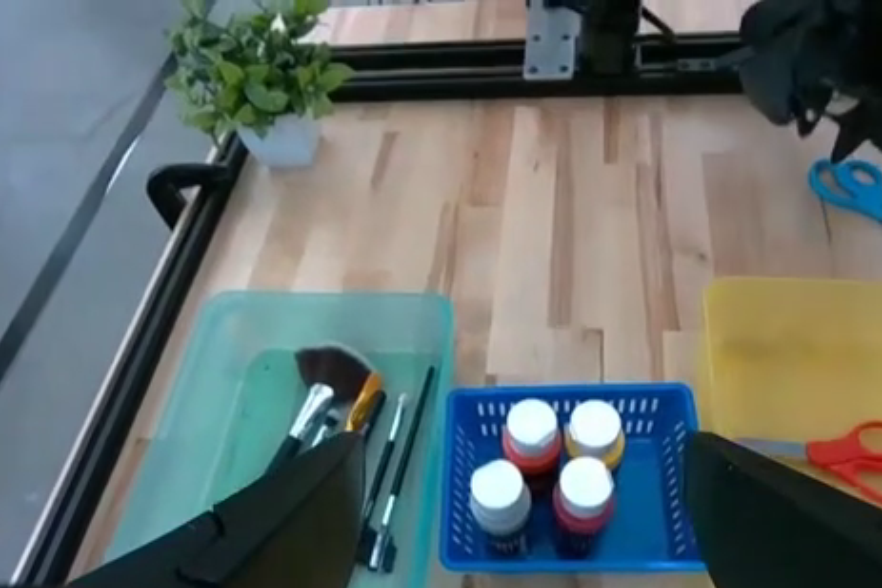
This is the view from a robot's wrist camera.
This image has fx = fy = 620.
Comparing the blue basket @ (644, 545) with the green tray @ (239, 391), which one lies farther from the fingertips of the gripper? green tray
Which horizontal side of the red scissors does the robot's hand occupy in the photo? left
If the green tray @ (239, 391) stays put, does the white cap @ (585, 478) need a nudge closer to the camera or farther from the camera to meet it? farther
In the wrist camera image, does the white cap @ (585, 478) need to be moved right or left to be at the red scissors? right
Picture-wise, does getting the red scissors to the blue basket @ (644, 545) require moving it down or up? down
